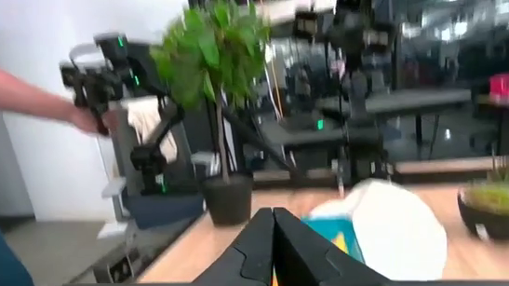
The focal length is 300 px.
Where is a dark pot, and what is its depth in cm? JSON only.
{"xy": [227, 196], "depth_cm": 59.6}
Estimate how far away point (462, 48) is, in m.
3.32
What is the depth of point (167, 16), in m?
3.04
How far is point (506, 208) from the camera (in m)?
0.41
